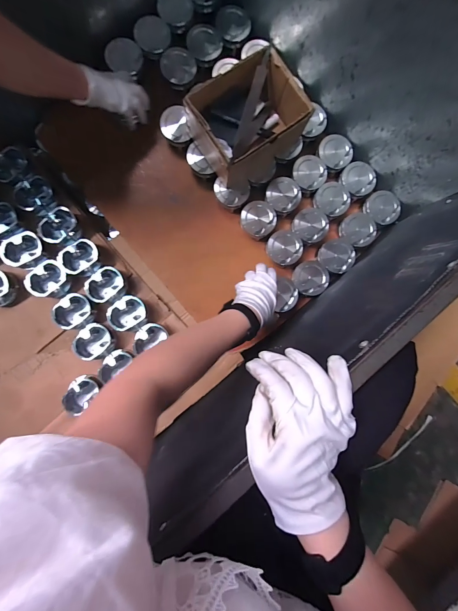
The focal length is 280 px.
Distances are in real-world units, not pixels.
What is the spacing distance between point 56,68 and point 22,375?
1.825ft

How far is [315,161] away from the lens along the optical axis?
60.2 centimetres

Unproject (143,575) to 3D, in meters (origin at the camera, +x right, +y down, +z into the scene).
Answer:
(-0.047, 0.148, 0.155)

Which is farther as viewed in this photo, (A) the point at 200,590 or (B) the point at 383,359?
(B) the point at 383,359

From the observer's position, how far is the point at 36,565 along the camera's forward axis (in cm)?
13.8

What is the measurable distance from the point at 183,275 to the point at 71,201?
0.950ft

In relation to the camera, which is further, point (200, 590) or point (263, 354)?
point (263, 354)

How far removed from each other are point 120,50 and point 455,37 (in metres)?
0.581

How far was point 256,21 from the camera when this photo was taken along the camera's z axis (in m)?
0.579

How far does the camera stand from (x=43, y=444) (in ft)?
0.603

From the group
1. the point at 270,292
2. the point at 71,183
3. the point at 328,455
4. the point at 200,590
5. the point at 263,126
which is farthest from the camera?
the point at 71,183

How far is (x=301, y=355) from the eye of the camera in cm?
28.9

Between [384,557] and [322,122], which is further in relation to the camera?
[384,557]

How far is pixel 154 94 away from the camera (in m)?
0.641

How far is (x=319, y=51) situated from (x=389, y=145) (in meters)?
0.219

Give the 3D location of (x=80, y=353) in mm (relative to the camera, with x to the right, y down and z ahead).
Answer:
(-308, 100, 585)

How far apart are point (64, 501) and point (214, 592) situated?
0.134 m

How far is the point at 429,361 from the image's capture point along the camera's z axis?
3.365ft

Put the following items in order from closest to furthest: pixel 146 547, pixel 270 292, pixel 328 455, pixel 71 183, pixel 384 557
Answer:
pixel 146 547 → pixel 328 455 → pixel 270 292 → pixel 71 183 → pixel 384 557

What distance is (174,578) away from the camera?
224 mm

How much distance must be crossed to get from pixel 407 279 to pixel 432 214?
8.89 inches

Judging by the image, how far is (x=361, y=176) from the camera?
62.0cm

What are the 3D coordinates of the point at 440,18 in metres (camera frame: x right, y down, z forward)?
(0.271, -0.369, 0.363)
